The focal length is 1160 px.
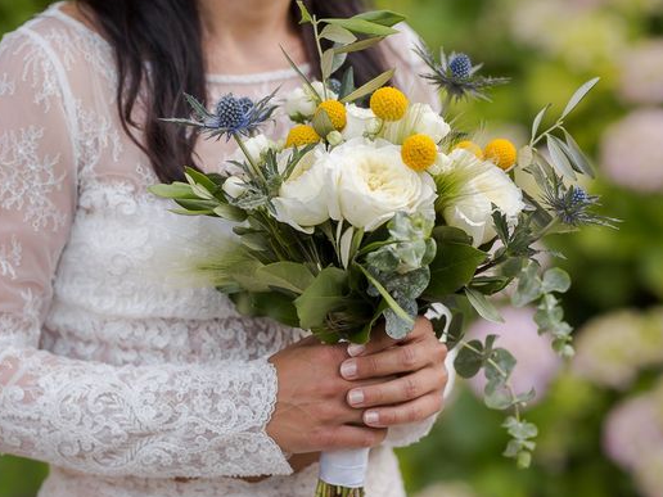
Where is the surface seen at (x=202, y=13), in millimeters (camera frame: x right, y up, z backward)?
(-202, 368, -1825)

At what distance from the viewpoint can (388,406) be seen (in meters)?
1.56

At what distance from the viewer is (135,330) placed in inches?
65.8

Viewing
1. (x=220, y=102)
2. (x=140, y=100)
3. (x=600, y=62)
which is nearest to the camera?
(x=220, y=102)

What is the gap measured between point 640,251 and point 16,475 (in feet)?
7.34

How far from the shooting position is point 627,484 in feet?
11.0

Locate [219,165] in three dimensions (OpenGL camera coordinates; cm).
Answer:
(-16, 12, -171)

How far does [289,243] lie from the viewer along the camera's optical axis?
1447 millimetres

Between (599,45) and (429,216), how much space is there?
2680mm

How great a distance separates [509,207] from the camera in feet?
4.64

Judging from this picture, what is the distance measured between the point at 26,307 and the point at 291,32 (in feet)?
2.24

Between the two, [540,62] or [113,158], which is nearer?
[113,158]

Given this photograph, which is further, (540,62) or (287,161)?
(540,62)

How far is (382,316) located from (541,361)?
1.82m

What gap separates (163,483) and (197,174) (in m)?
0.52

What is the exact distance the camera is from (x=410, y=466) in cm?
349

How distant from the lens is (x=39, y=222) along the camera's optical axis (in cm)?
157

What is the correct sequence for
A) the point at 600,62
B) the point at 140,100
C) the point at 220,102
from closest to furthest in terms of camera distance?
the point at 220,102 → the point at 140,100 → the point at 600,62

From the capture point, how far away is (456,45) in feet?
13.8

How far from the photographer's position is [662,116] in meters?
3.66

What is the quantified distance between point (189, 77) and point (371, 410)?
1.87ft

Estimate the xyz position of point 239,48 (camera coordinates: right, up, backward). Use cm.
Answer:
(-15, 32, -185)

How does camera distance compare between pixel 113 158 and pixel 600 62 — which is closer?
pixel 113 158
